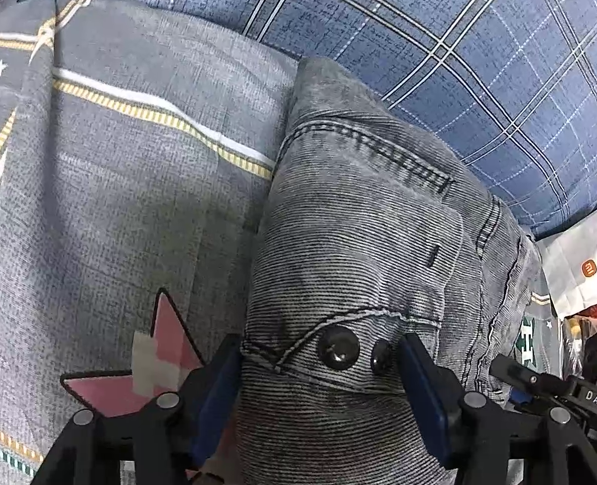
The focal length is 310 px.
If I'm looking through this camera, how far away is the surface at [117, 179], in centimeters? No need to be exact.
12 cm.

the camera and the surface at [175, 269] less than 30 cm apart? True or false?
True.

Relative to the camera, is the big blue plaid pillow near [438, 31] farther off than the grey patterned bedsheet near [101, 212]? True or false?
True.

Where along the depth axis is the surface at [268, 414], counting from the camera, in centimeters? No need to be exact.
9 cm.

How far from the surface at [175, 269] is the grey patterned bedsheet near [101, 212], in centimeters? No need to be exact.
4 cm.

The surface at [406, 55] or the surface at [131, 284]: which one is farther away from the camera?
The surface at [406, 55].

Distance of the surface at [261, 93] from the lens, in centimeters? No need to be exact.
19 cm.

